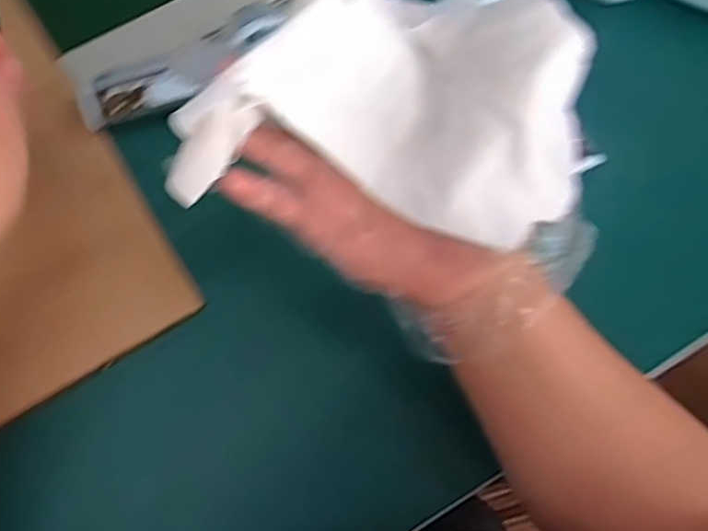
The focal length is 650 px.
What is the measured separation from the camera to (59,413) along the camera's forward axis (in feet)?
1.25

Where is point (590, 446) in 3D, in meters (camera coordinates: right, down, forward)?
(0.110, 0.088, 0.363)

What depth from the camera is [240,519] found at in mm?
399

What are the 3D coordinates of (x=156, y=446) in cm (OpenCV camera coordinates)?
(-12.4, 11.3, 39.6)

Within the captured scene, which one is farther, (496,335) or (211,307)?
(211,307)

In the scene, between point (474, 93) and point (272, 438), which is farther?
point (272, 438)

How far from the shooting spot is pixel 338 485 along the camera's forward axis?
41.0 cm

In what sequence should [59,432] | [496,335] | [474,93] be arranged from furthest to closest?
[59,432]
[496,335]
[474,93]

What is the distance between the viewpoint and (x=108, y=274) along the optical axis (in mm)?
391

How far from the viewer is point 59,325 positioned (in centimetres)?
38.1

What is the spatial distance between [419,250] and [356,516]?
18.2 cm

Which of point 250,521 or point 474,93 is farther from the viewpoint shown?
point 250,521

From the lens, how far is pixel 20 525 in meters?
0.35

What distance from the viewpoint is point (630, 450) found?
0.36 metres

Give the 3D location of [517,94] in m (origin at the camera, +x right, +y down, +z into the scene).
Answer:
(0.060, -0.068, 0.271)

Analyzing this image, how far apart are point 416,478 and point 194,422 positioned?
13.5 centimetres

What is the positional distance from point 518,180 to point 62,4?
1.42 meters

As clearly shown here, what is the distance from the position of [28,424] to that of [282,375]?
0.16m

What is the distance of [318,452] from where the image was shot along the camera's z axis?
411 mm

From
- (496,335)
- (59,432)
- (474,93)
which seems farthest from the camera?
(59,432)

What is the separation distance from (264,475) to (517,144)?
9.86 inches

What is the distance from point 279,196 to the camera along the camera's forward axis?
311 millimetres

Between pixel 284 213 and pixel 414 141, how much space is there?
72 mm
